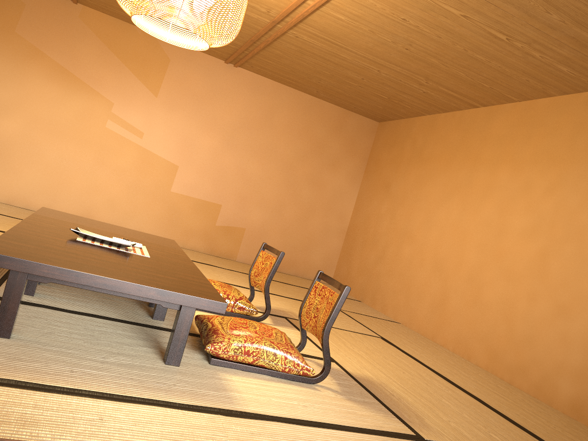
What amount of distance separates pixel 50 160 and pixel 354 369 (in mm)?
4694

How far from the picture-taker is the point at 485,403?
3304 millimetres

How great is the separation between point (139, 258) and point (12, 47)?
4444mm

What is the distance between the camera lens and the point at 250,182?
22.8 ft

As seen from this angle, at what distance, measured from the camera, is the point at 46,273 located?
2005mm

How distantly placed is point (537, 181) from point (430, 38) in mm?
1563

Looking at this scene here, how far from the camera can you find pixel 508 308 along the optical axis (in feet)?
14.4

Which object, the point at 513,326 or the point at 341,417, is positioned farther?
the point at 513,326

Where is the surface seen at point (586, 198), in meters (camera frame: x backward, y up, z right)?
(-3.98, 0.25, 2.29)

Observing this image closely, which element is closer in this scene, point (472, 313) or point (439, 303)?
point (472, 313)

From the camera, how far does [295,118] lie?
7050mm

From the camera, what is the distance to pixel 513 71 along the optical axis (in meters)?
4.27

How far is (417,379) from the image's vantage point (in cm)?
341

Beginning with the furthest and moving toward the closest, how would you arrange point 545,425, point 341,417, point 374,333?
1. point 374,333
2. point 545,425
3. point 341,417

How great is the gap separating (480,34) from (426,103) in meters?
2.08

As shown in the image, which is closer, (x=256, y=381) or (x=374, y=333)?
(x=256, y=381)

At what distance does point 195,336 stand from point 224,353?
1.59ft

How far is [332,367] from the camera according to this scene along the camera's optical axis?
10.2 feet

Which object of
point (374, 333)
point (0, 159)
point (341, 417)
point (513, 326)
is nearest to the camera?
point (341, 417)

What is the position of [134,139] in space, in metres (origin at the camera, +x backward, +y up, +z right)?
(-6.38, 1.14, -2.00)

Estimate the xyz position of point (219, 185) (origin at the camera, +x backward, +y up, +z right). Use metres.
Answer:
(-6.81, 0.61, -1.00)

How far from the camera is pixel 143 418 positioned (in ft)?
5.75

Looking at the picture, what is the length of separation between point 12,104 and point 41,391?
5.19 metres
